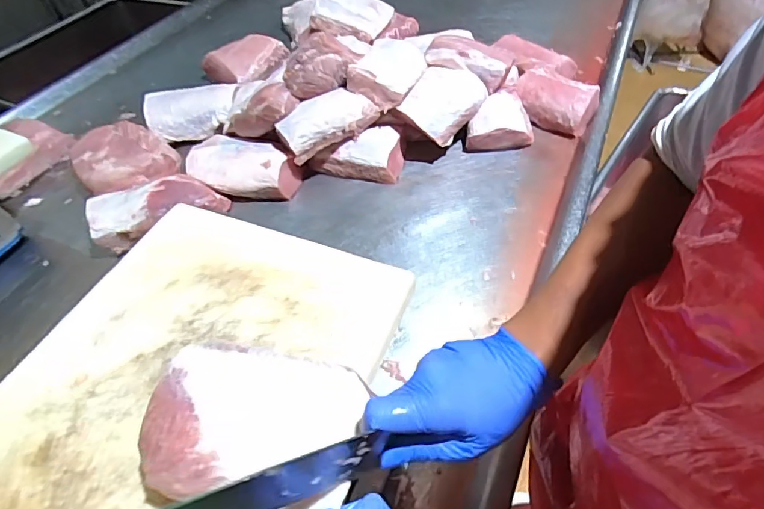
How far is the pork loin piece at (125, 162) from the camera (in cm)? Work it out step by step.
Edge pixels: (74, 171), (168, 143)
True size ~ 17.1 cm
Size in the image = sqrt((168 - 74)**2 + (171 - 143)**2) = 98 px
Focal length ~ 480 px
Distance = focal length * true size / size in the image = 480 * 17.1 / 98 = 83.8 cm
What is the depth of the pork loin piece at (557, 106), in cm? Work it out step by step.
Edge pixels: (514, 85), (595, 110)
True size ~ 16.6 cm
Size in the image = sqrt((595 - 514)**2 + (110 - 85)**2) = 85 px
Distance = focal length * true size / size in the image = 480 * 16.6 / 85 = 93.7 cm
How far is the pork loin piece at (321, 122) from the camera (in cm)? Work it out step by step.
Edge pixels: (285, 144), (368, 98)
True size ~ 16.1 cm
Size in the image = sqrt((368 - 285)**2 + (144 - 98)**2) = 95 px
Distance = focal length * true size / size in the image = 480 * 16.1 / 95 = 81.3 cm
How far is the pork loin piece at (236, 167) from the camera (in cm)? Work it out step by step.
Edge pixels: (185, 158), (301, 178)
True size ~ 20.2 cm
Size in the image = sqrt((301 - 185)**2 + (178 - 158)**2) = 118 px
Distance = focal length * true size / size in the image = 480 * 20.2 / 118 = 82.2 cm
